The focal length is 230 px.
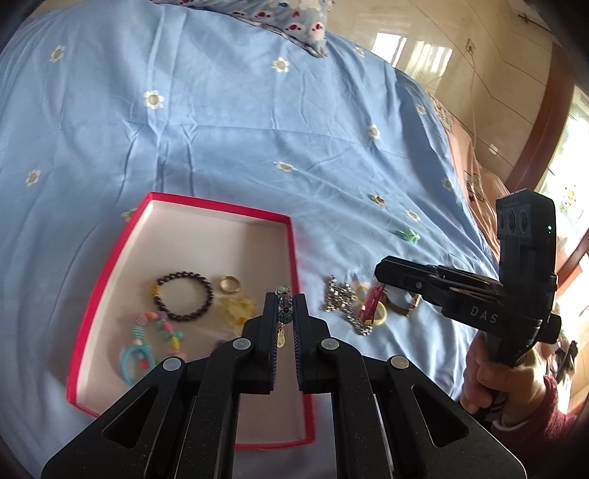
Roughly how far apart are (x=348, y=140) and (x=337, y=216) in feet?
1.01

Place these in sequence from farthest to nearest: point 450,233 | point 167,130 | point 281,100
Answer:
point 450,233
point 281,100
point 167,130

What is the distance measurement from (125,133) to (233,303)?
413 mm

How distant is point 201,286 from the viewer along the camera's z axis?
23.8cm

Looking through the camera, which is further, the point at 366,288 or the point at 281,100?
the point at 281,100

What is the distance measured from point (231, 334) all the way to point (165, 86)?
0.48 m

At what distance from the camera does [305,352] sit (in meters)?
0.08

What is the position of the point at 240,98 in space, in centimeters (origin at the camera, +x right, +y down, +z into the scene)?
(-10.1, -33.3, 44.5)

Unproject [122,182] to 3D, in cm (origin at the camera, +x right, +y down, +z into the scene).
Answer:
(-29.9, -11.1, 33.3)

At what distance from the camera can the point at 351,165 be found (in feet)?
1.80

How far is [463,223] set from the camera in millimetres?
583

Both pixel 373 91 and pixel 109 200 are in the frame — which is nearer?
pixel 109 200

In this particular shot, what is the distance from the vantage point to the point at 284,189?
404 mm

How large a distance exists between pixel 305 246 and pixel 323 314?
0.11 meters

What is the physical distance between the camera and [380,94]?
0.58 meters

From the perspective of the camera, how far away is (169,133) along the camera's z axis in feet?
1.28

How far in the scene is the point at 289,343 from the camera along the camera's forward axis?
218 mm
